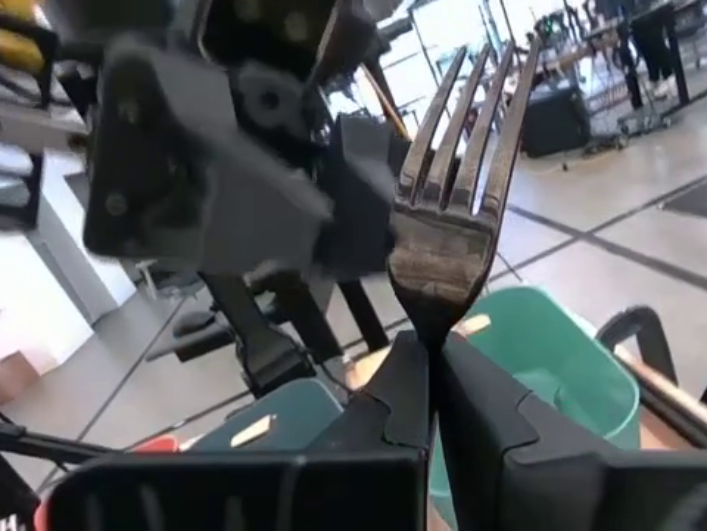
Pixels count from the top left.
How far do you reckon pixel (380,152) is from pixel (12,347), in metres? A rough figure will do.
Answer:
5.6 m
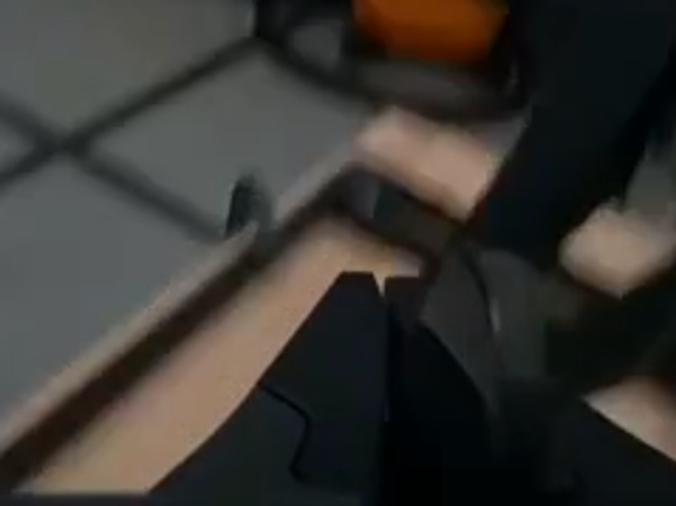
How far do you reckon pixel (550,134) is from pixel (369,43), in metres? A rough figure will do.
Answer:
2.7 m
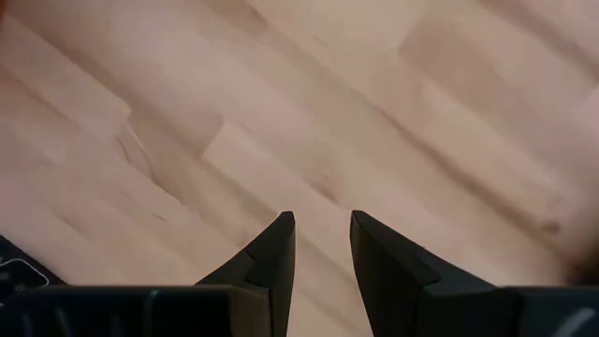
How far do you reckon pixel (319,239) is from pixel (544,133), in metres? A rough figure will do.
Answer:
0.2 m
